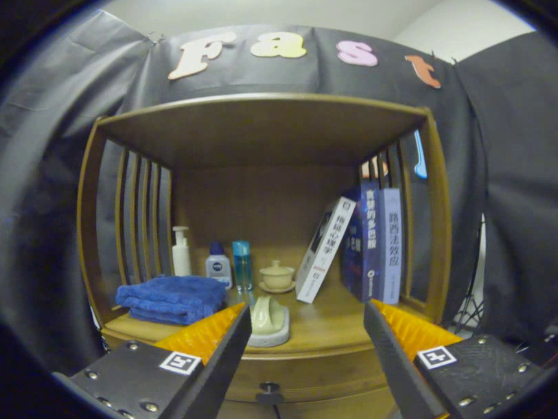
estimated depth of the folded blue towel: 298mm
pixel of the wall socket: no wall socket in this image
the white pump bottle depth: 506mm
